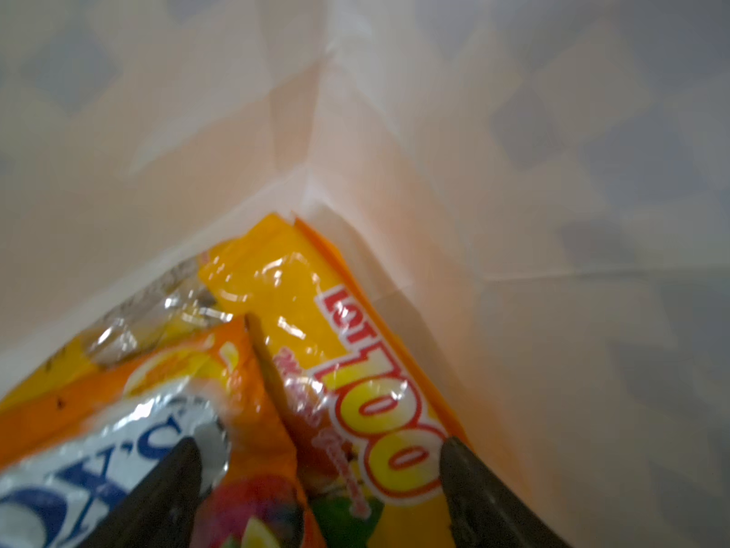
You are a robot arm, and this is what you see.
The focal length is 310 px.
distance from camera to pixel column 219, row 511 - 8.7 cm
farther from lens, pixel column 246, row 345 or pixel column 197, row 496 - Pixel column 246, row 345
pixel column 211, row 518 camera depth - 8.6 cm
further back: pixel column 541, row 510 or pixel column 112, row 512 - Pixel column 541, row 510
pixel column 168, row 514 depth (from camera) - 6.7 cm
distance from pixel column 246, row 345 to pixel column 541, row 510 - 16.1 cm
